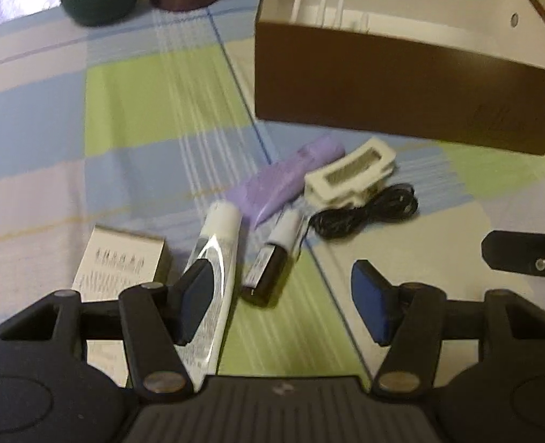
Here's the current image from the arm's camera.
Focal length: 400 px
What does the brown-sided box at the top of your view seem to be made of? It seems to be made of cardboard.
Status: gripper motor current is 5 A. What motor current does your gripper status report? 5 A
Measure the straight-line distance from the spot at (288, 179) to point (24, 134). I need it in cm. 29.1 cm.
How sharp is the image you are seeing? Somewhat soft and slightly blurry
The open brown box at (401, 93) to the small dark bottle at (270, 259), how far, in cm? 19.1 cm.
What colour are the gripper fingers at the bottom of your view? Black
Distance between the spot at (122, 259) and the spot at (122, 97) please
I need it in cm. 21.5 cm.
